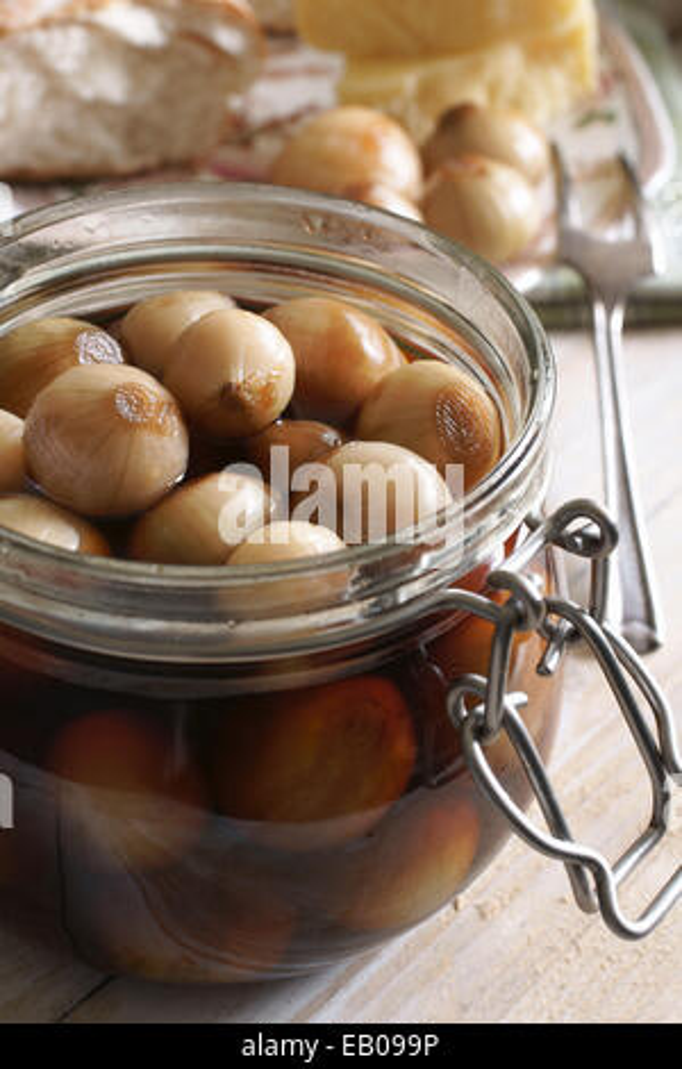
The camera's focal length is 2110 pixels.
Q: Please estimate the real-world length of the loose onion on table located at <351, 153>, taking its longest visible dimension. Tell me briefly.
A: Maybe 0.034 m.
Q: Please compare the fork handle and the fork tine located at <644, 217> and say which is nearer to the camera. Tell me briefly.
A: It looks like the fork handle is nearer.
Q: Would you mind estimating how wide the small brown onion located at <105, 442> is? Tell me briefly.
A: About 0.025 m, judging by the image.
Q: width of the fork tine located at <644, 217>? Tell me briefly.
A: That'd be about 0.004 m.
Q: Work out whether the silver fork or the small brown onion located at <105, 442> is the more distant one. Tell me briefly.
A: My answer is the silver fork.
